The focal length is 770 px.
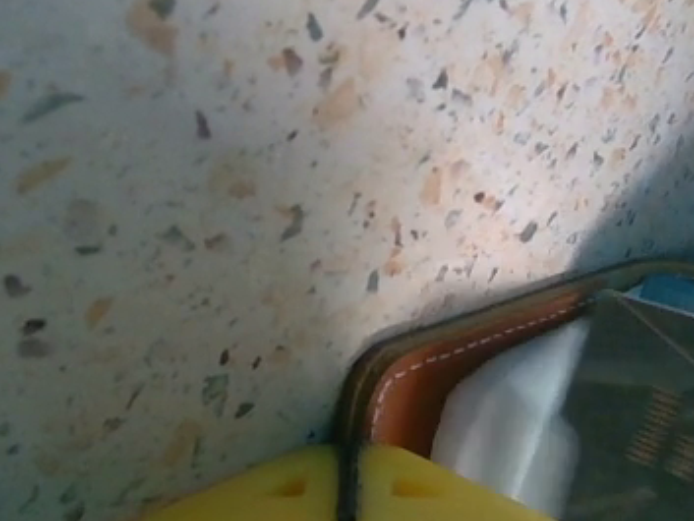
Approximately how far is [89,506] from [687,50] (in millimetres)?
100

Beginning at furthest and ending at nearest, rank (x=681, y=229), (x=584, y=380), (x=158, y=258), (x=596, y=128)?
(x=681, y=229)
(x=584, y=380)
(x=596, y=128)
(x=158, y=258)

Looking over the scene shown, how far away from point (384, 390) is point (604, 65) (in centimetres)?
4.9

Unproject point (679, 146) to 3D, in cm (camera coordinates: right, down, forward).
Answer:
(5.6, -1.9, 12.9)

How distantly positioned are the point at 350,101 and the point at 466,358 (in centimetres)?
4.8

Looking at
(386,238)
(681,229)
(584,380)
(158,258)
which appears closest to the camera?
(158,258)

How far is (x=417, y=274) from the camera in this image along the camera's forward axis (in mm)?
90

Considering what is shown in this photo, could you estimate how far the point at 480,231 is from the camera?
0.095 m

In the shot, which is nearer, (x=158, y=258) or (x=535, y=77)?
(x=158, y=258)

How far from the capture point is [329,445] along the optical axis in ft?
0.295

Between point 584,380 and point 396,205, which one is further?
point 584,380

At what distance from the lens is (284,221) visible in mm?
68

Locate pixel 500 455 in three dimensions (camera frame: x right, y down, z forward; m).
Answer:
(0.022, 0.028, 0.114)

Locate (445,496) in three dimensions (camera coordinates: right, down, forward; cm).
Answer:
(1.0, 2.3, 7.8)

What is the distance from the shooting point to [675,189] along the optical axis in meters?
0.139

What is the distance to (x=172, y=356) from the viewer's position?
2.65 inches

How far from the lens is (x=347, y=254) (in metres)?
0.078

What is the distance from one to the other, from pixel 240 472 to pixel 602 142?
2.58 inches

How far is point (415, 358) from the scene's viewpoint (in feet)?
0.305

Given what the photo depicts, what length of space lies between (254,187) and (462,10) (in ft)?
0.087

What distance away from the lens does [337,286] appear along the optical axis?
7.9 centimetres

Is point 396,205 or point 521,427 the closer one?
point 396,205
